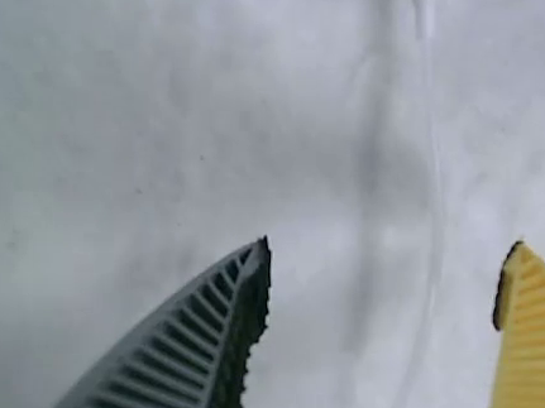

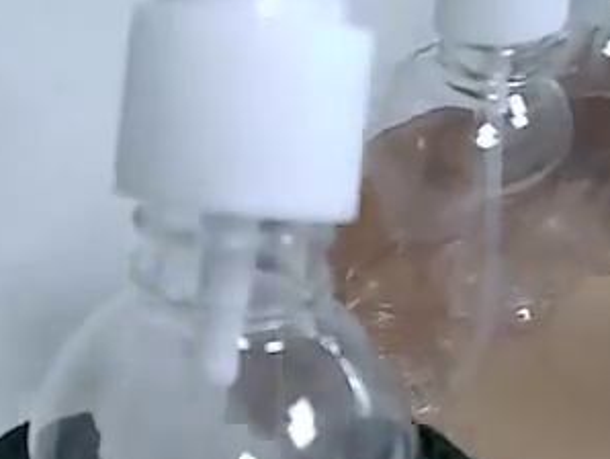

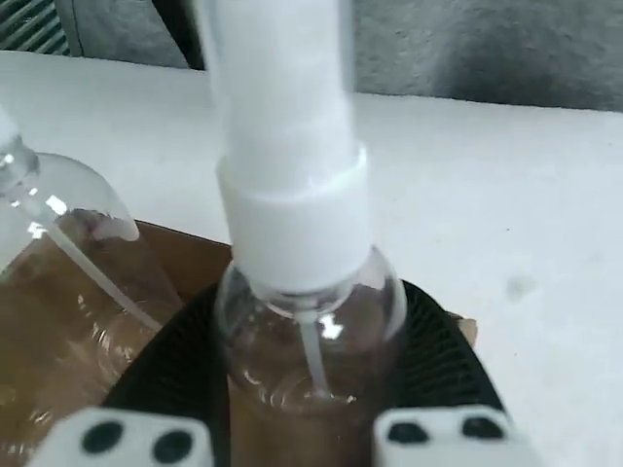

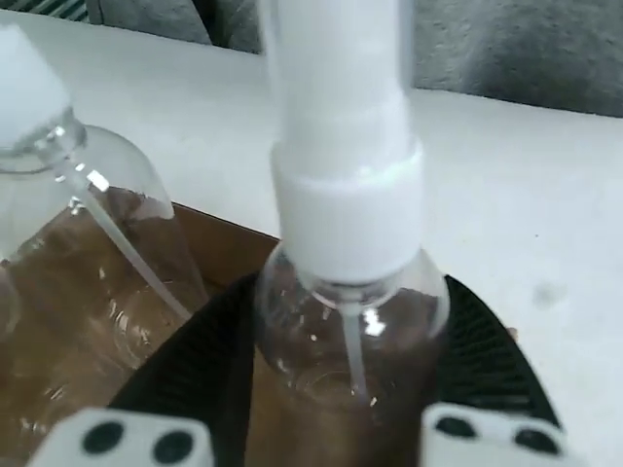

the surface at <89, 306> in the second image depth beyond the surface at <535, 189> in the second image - 0.062 m
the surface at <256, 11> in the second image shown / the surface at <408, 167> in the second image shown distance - 0.099 m
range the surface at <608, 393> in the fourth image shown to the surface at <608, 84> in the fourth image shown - 0.159 m
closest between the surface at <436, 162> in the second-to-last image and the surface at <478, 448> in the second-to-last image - the surface at <478, 448> in the second-to-last image
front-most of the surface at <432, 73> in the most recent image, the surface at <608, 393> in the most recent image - the surface at <608, 393> in the most recent image
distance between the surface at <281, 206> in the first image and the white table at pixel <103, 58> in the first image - 0.055 m
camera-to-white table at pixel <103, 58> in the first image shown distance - 0.137 m
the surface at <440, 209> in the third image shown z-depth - 0.216 m
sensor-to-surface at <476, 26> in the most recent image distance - 0.220 m
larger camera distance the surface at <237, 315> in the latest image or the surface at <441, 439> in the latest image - the surface at <237, 315> in the latest image
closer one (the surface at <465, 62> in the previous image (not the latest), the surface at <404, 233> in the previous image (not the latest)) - the surface at <404, 233> in the previous image (not the latest)
